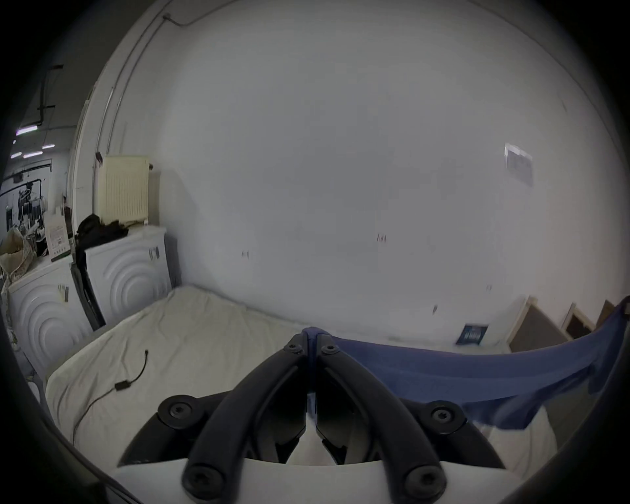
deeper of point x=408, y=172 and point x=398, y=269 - Point x=398, y=269
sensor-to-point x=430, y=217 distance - 659 mm
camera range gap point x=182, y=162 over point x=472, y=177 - 369 mm
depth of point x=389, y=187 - 678 mm
